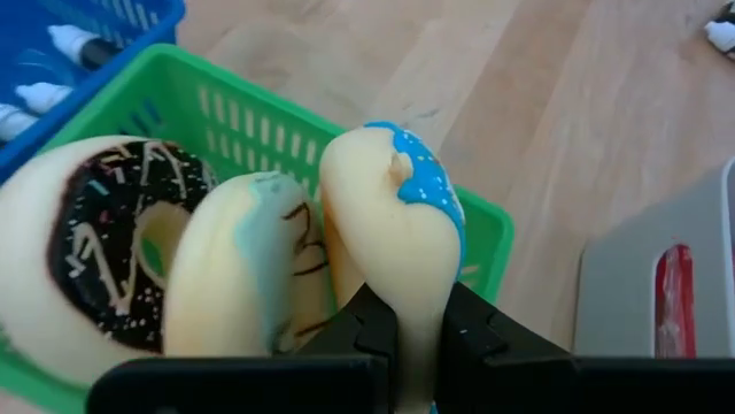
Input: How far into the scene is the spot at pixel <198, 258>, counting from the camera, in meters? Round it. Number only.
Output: 0.09
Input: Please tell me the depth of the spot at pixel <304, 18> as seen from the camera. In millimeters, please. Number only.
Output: 231
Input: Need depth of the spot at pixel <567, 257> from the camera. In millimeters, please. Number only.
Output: 202
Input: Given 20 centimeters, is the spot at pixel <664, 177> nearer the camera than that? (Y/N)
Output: N.
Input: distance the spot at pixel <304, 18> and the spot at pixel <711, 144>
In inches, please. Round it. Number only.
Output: 11
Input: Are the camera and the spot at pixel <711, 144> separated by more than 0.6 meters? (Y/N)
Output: N.
